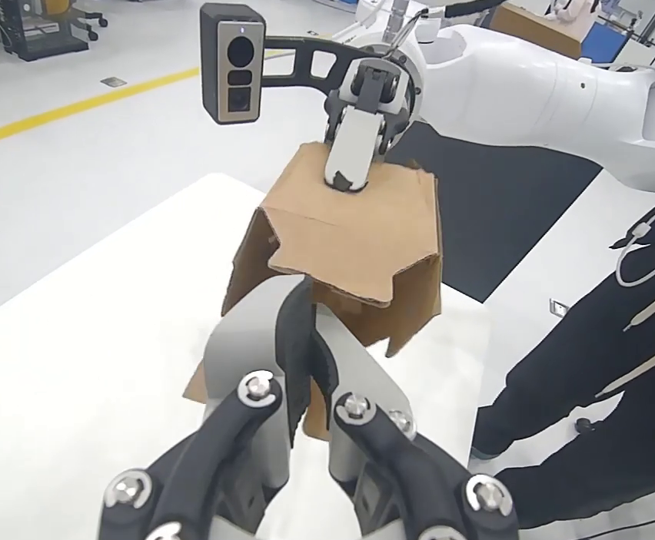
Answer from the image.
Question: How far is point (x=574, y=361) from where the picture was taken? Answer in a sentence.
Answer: Relative to the camera, point (x=574, y=361) sits at a depth of 0.711 meters.

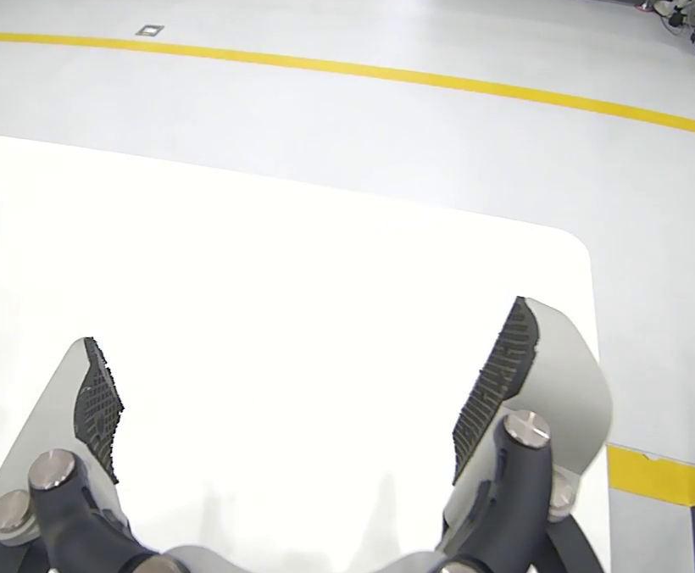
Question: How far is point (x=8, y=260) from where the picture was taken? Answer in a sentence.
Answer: Relative to the camera, point (x=8, y=260) sits at a depth of 0.365 meters.

